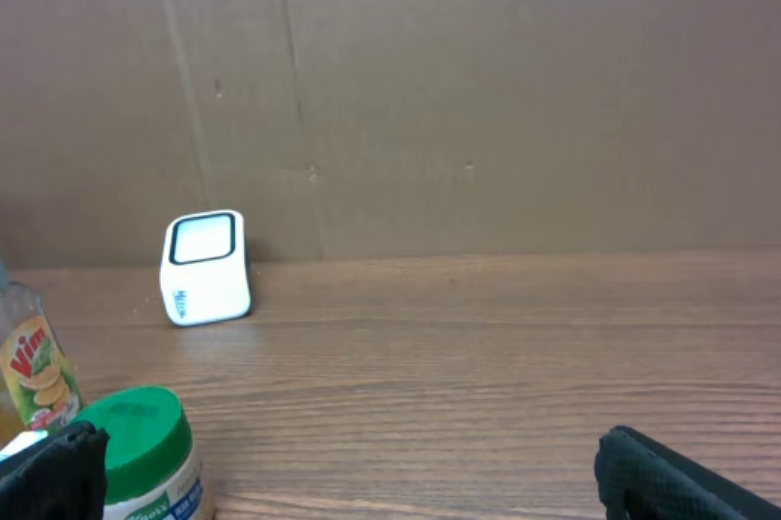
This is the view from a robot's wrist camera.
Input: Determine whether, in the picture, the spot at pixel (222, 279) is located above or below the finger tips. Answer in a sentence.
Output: The spot at pixel (222, 279) appears above the finger tips in the picture.
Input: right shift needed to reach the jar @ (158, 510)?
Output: No.
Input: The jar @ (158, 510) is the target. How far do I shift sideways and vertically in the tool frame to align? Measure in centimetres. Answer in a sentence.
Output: The sideways and vertical offset from the gripper's axis to the jar @ (158, 510) is 10.9 cm left and 15.1 cm down.
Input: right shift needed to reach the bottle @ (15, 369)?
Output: No.
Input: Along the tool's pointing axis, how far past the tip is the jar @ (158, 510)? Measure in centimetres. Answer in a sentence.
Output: Ignoring sideways offset, the jar @ (158, 510) is ahead of the fingertips along the approach axis by 10.9 cm.
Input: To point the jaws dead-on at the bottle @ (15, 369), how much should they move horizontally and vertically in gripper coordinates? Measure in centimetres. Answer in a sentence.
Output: The alignment correction needed for the bottle @ (15, 369) in the gripper frame is 23.3 cm left and 12.3 cm down.
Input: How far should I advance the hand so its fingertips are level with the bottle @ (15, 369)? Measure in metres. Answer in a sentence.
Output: Moving straight along its axis, the tool tip reaches the level of the bottle @ (15, 369) after 0.194 m.
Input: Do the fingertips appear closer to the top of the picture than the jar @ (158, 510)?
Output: Yes.
